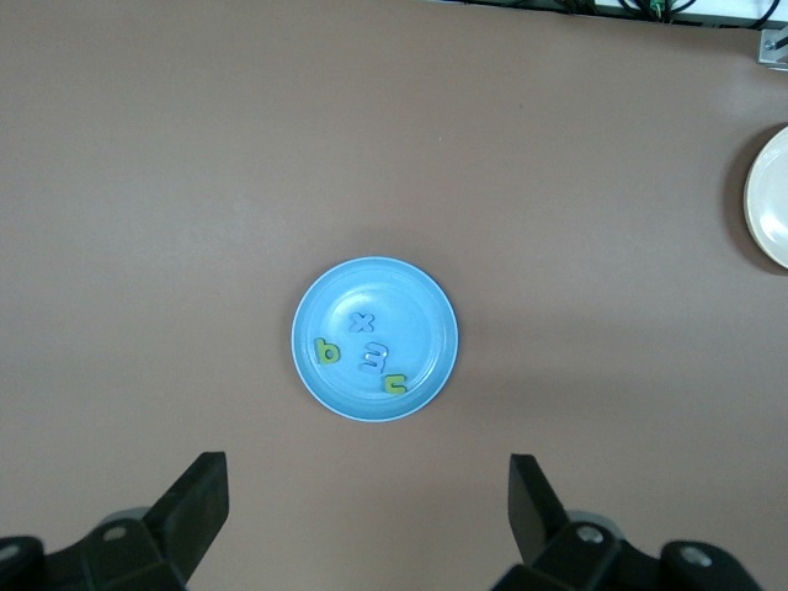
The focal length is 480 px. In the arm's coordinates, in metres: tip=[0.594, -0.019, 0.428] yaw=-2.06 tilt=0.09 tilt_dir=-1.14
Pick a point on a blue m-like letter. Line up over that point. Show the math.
Blue m-like letter: pixel (376, 360)
Spot straight below the gripper: (372, 345)
Offset right in the picture ≈ 0.004 m
Offset up in the picture ≈ -0.018 m
Picture right, in the arm's axes = (cos(yaw), sin(yaw)) = (cos(-2.06), sin(-2.06)) = (-0.470, -0.883)
Picture up, in the arm's axes = (-sin(yaw), cos(yaw)) = (0.883, -0.470)
Move = offset right × picture right + offset up × picture up = 0.004 × (-0.470, -0.883) + (-0.018) × (0.883, -0.470) = (-0.018, 0.005) m
Goal = tip + move = (0.594, -0.019) + (-0.018, 0.005) = (0.576, -0.014) m
Distance to move = √((-0.018)² + 0.005²) = 0.019 m
Lined up to begin with (within 0.02 m)? 0.019 < 0.02, so yes
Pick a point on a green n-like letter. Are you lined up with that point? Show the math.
Green n-like letter: pixel (394, 383)
Spot straight below the gripper: (372, 345)
Offset right in the picture ≈ 0.026 m
Offset up in the picture ≈ -0.047 m
Picture right, in the arm's axes = (cos(yaw), sin(yaw)) = (cos(-2.06), sin(-2.06)) = (-0.470, -0.883)
Picture up, in the arm's axes = (-sin(yaw), cos(yaw)) = (0.883, -0.470)
Move = offset right × picture right + offset up × picture up = 0.026 × (-0.470, -0.883) + (-0.047) × (0.883, -0.470) = (-0.054, -0.001) m
Goal = tip + move = (0.594, -0.019) + (-0.054, -0.001) = (0.540, -0.020) m
Distance to move = √((-0.054)² + (-0.001)²) = 0.054 m
Lined up (within 0.02 m)? 0.054 ≥ 0.02, so no
